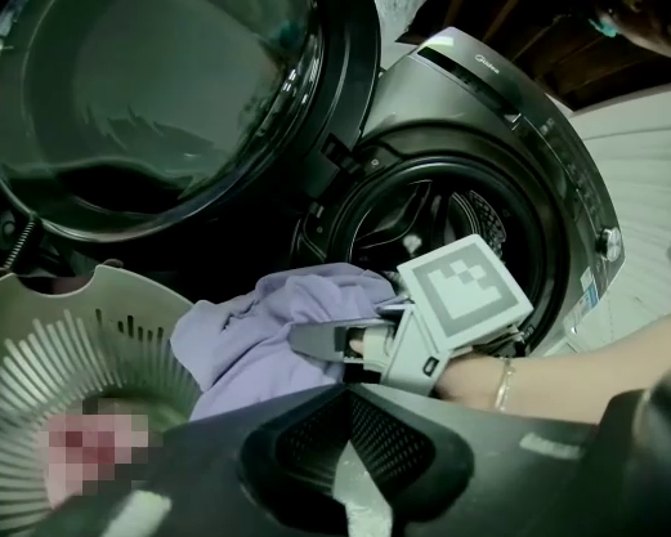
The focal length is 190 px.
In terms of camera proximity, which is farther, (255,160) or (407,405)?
(255,160)

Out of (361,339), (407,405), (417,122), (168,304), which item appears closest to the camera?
(407,405)

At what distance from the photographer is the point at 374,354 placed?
0.384ft

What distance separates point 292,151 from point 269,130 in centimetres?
3.9

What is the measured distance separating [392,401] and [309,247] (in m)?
0.287

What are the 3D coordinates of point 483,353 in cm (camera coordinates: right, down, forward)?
(10.1, 5.6, 10.4)

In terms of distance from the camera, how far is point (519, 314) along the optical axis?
84 millimetres

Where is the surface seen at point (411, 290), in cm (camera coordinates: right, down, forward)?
(4.9, 1.4, 11.8)

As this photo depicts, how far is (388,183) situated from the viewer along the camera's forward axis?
0.280 meters

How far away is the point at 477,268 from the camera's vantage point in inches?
4.29

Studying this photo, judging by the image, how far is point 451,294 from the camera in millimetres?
107

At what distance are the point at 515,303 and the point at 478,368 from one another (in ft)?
0.155

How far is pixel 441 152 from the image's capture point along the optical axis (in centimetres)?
24.6

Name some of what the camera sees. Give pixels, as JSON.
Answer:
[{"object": "purple garment", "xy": [254, 336]}]

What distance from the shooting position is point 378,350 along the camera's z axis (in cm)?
11.7

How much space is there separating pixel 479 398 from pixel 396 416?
0.249 feet

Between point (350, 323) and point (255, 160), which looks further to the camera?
point (255, 160)

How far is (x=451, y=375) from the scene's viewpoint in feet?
0.329
